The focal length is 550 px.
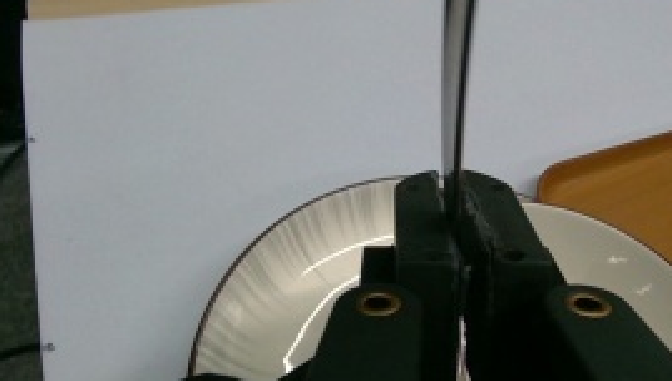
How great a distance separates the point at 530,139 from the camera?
0.333 meters

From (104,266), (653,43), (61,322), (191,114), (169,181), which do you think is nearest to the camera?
(61,322)

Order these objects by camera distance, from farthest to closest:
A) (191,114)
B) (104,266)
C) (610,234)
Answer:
(191,114), (104,266), (610,234)

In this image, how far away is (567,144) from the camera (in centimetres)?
33.1

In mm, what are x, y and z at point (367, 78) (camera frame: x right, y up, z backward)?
(22, 76, -368)

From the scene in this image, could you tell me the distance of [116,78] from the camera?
1.144 feet

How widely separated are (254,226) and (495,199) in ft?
0.618

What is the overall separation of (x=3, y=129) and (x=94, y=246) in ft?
3.839

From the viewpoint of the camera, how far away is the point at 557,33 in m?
0.435

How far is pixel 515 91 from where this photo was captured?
37.0 centimetres

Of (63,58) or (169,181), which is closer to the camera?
(169,181)

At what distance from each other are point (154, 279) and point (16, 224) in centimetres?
100.0

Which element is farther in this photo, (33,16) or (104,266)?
(33,16)

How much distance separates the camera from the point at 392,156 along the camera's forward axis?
0.315m

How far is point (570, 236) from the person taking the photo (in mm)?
177

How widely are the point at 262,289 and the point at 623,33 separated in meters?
0.402

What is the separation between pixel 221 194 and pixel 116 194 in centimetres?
5.0

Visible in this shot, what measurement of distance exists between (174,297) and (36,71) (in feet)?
0.635

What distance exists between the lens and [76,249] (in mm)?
255

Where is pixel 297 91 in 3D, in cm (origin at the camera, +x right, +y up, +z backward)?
(-2.4, 6.4, -35.4)

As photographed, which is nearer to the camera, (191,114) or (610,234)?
(610,234)

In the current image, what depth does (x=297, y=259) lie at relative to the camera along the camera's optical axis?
0.744 feet

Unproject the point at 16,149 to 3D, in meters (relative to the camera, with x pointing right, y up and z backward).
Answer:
(-0.673, 0.089, -1.240)
